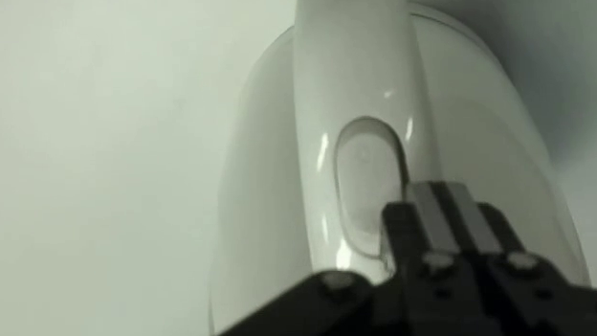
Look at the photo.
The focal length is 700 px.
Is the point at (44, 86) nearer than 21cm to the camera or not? no
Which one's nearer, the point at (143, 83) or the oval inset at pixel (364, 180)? oval inset at pixel (364, 180)
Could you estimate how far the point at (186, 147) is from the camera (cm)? 41.9
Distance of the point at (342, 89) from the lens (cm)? 17.5
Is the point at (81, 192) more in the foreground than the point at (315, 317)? no
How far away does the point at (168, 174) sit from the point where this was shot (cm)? 42.7
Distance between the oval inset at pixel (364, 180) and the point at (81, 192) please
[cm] 30.9
